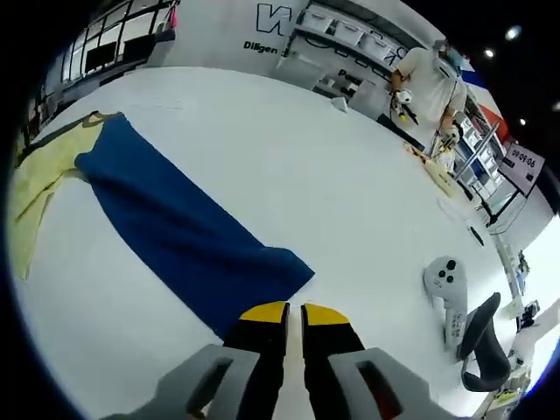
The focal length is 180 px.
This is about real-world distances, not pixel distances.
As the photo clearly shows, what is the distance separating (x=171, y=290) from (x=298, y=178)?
0.614ft

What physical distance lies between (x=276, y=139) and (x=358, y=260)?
21.8cm

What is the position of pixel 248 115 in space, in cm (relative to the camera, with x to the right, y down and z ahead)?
(-8.0, -19.9, 30.9)

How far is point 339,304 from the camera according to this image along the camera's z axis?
0.471 feet

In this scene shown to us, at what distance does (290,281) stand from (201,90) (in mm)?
496

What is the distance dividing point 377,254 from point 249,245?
143mm

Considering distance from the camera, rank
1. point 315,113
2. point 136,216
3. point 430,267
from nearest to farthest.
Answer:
point 136,216, point 430,267, point 315,113

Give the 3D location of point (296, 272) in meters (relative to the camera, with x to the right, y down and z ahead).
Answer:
(0.004, 0.042, 0.144)

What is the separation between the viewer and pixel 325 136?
358mm

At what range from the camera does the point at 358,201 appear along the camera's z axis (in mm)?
245

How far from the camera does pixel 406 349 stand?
0.127 m

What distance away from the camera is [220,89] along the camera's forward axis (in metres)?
0.383

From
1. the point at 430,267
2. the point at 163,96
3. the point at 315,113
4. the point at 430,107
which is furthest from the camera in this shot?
the point at 430,107

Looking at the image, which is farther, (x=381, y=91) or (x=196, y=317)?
(x=381, y=91)

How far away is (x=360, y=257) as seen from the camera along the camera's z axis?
0.184 metres

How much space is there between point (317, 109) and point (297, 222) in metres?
0.461

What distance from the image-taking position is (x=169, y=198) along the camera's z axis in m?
0.146

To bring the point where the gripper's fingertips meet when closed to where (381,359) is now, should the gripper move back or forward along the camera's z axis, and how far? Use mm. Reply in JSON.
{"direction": "back", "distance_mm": 79}

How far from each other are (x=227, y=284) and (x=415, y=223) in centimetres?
30.7

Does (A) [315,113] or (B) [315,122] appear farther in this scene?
(A) [315,113]

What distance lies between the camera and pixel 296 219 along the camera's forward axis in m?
0.187

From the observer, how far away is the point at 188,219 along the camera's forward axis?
5.55 inches

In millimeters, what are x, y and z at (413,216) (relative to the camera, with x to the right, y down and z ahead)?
(225, -5, 286)

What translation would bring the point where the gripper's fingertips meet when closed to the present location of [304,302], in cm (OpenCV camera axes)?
(0.0, 1.0, 0.9)

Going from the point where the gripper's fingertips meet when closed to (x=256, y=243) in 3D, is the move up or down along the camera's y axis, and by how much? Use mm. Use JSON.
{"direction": "up", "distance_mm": 35}

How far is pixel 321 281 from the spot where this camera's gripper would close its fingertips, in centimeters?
3.0

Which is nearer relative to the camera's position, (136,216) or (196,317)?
(196,317)
